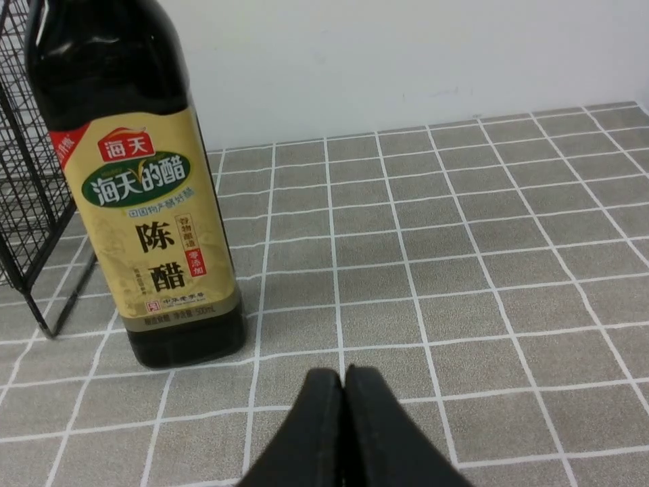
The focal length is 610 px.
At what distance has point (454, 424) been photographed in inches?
12.10

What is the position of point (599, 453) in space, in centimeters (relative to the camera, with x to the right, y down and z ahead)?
(12.8, 9.8, 28.6)

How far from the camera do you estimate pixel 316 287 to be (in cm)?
40.7

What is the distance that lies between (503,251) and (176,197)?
225 millimetres

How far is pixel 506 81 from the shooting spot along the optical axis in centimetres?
56.5

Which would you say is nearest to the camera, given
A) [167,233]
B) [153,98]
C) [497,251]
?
[153,98]

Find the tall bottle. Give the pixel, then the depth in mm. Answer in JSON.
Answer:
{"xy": [140, 203], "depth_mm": 301}

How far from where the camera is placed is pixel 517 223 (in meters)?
0.440

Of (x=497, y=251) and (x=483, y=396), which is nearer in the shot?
(x=483, y=396)

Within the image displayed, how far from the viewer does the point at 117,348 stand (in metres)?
0.380

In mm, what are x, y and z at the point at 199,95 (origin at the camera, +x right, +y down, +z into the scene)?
(-114, -134, 559)

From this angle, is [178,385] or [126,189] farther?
[178,385]

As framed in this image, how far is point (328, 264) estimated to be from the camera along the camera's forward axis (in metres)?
0.427

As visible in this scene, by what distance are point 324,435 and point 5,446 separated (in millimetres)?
308

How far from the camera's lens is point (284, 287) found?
16.20 inches

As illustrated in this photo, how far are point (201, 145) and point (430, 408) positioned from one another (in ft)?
0.587

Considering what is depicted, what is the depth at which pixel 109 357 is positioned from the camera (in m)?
0.374

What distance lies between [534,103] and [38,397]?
47.8 centimetres
